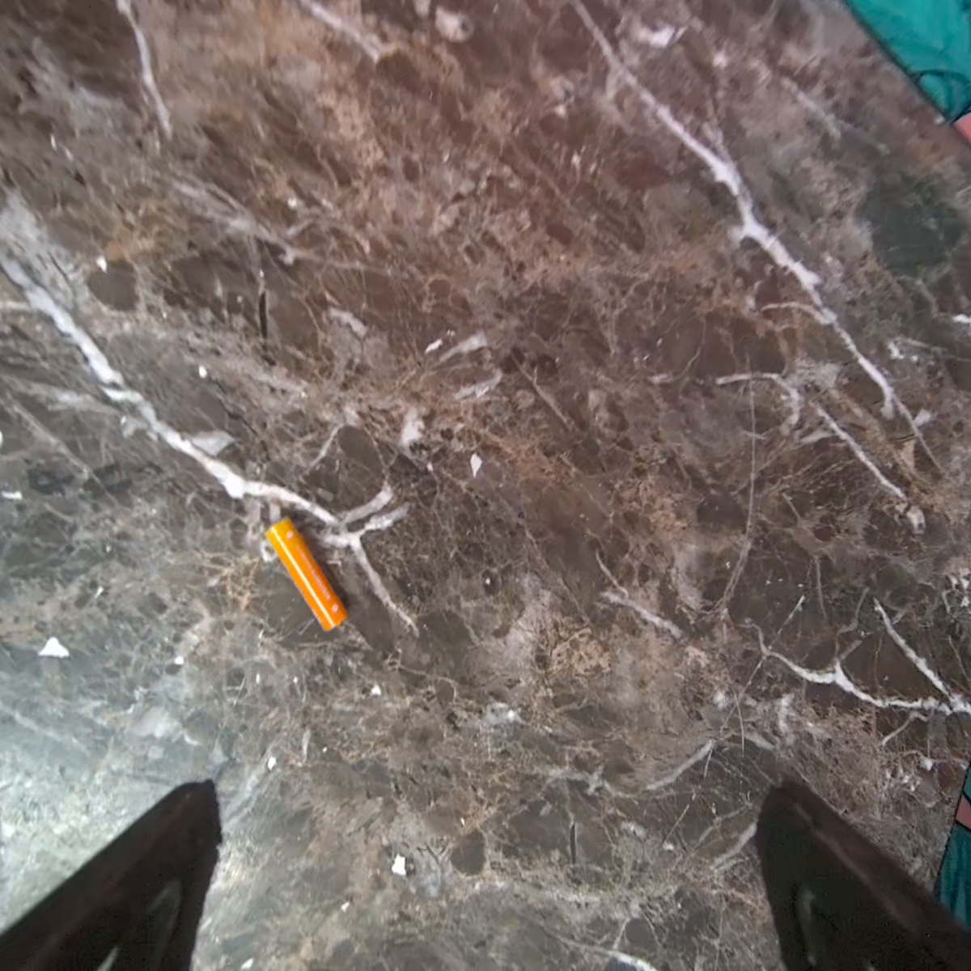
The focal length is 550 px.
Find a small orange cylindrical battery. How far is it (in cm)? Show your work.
Pixel: (284, 534)
Edge pixels: (276, 523), (338, 624)
Apparent size = √((338 - 276)² + (624 - 523)²) = 119 px
Physical size ≈ 4.4 cm
Distance from the camera = focal length × physical size / apparent size = 550 × 4.4 / 119 = 20.3 cm
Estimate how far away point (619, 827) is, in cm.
25.5
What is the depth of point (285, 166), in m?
0.212
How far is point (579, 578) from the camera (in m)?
0.250
